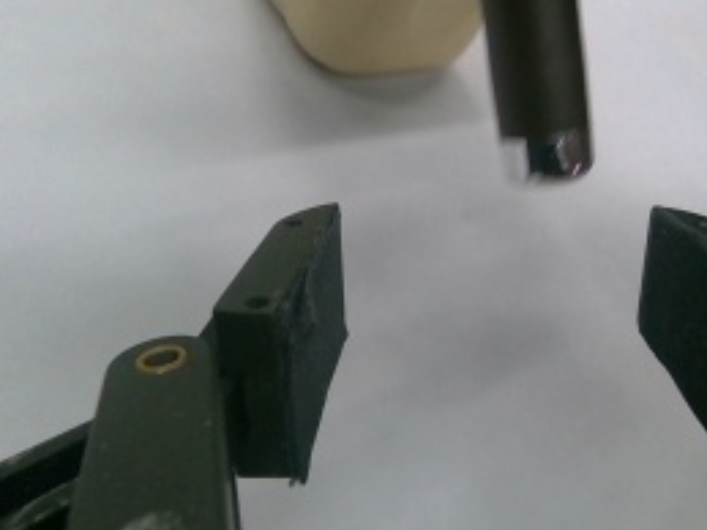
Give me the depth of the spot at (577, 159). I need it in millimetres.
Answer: Around 125 millimetres.
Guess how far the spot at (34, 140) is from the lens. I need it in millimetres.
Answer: Around 181 millimetres.
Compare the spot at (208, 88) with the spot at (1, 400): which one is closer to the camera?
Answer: The spot at (1, 400).
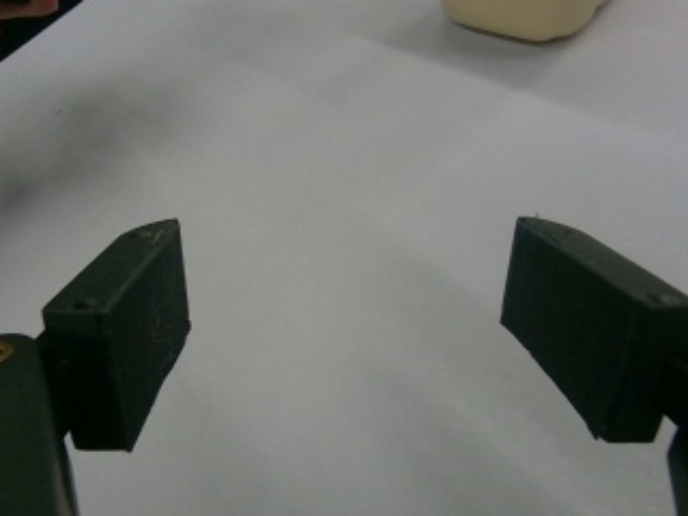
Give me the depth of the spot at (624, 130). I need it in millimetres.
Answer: Around 214 millimetres.
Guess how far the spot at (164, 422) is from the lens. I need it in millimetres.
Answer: Around 196 millimetres.
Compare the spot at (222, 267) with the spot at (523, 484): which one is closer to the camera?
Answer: The spot at (523, 484).
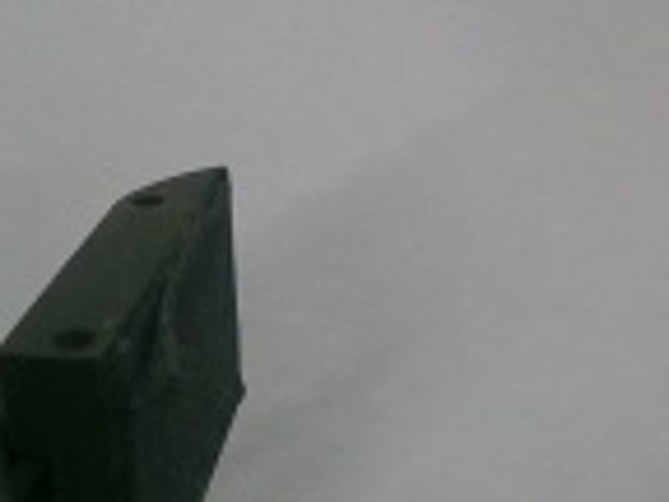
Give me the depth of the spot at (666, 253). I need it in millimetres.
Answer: Around 185 millimetres.
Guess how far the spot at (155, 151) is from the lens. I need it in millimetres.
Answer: Around 166 millimetres.
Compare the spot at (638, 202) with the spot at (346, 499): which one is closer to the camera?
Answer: The spot at (346, 499).
